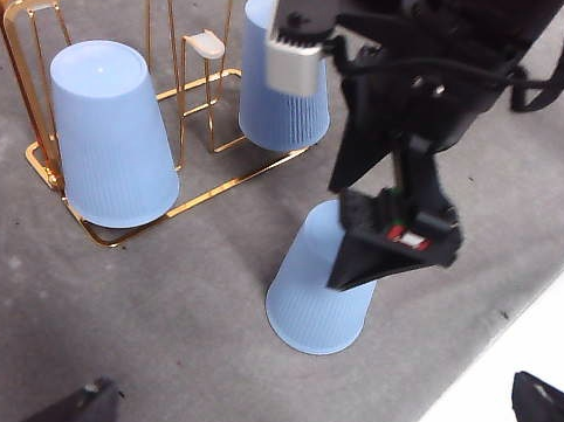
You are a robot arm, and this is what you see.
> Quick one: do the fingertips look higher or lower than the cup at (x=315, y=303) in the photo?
Lower.
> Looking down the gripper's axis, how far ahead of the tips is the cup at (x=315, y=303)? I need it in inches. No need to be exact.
9in.
